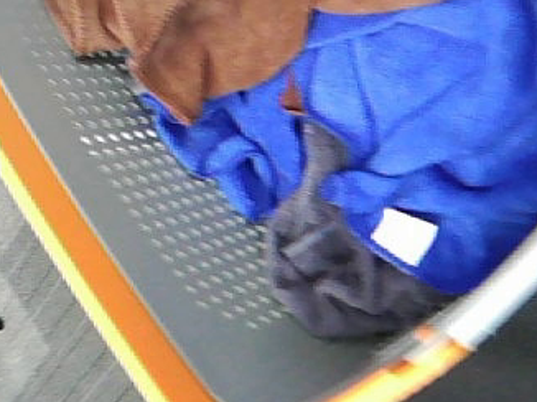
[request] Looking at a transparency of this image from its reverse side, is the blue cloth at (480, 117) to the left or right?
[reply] Left
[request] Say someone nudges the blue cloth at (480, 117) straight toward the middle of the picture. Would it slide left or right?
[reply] Left
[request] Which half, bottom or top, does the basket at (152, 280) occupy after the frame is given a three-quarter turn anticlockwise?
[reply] Top
